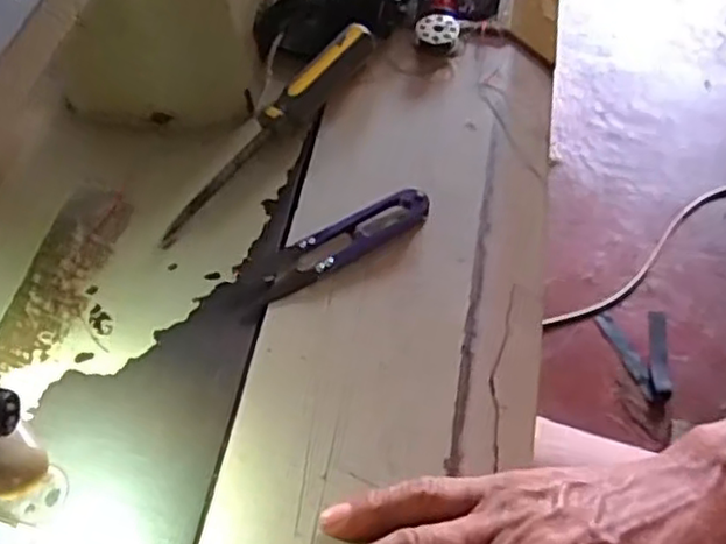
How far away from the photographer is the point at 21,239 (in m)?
0.394

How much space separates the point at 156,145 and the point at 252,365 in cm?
15.3

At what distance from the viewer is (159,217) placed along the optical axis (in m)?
0.402

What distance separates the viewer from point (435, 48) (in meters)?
0.462

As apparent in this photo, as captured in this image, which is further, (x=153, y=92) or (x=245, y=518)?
(x=153, y=92)

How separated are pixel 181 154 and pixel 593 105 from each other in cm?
124.6

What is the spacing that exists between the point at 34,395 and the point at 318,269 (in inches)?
5.48

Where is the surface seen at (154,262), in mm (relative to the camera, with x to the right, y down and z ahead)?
(-103, -5, 385)

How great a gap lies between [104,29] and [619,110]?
130.1cm

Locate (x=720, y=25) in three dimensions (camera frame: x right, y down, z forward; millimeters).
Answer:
(726, -503, 1632)

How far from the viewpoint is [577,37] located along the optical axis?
5.295ft

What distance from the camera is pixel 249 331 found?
1.185 feet

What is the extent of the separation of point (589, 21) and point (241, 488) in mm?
1530

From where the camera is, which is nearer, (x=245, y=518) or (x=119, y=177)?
(x=245, y=518)

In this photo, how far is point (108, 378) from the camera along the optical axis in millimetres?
347

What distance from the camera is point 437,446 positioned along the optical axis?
0.327 m

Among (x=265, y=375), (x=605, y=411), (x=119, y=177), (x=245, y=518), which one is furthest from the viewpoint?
(x=605, y=411)

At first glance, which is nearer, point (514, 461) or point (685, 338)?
point (514, 461)

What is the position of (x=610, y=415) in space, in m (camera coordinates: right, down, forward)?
(0.349, 0.203, 1.142)

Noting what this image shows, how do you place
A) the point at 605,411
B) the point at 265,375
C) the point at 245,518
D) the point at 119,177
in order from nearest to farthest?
1. the point at 245,518
2. the point at 265,375
3. the point at 119,177
4. the point at 605,411

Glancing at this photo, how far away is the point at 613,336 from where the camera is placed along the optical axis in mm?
1220

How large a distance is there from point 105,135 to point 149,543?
0.232 m

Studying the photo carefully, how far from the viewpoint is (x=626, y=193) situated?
1.408m
